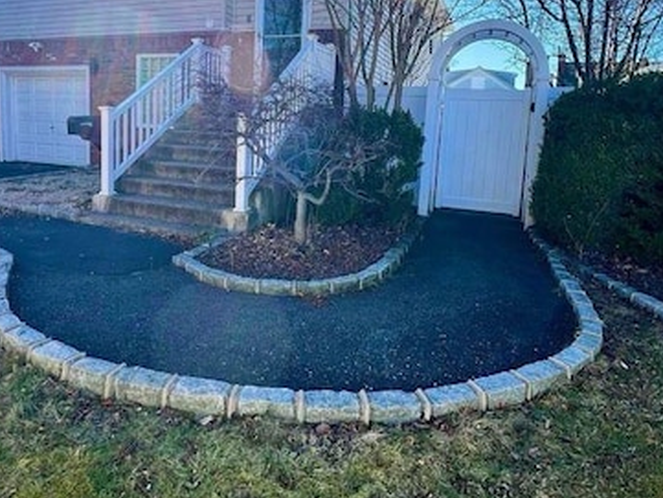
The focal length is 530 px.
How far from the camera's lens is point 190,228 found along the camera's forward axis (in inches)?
236

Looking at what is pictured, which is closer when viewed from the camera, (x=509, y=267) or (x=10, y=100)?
(x=509, y=267)

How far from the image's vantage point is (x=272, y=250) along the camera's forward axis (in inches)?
209

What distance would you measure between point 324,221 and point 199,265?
1.64m

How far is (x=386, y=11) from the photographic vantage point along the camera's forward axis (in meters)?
6.21

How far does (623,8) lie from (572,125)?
2707mm

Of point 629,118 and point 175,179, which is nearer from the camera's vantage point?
point 629,118

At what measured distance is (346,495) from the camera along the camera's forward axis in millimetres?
2419

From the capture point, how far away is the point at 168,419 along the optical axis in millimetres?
2841

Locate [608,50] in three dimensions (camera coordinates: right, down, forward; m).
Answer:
(4.05, -2.94, 7.63)

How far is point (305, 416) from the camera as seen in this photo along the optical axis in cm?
288

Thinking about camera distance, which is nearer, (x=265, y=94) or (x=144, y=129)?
(x=265, y=94)

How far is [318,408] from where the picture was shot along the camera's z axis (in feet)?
9.50

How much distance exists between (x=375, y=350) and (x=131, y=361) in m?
1.57

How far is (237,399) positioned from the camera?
2.91 m

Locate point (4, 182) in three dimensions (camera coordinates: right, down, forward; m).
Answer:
(-5.51, -1.12, 8.42)

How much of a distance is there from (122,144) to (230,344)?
14.1ft

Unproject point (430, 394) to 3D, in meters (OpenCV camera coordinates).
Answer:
(0.53, 0.77, 3.07)

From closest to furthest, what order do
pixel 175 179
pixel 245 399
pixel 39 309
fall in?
pixel 245 399, pixel 39 309, pixel 175 179

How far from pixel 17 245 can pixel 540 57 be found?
6805mm

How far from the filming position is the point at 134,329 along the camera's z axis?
146 inches

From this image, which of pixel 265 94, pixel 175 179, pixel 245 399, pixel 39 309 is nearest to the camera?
pixel 245 399

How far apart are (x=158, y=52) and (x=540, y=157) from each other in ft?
24.2
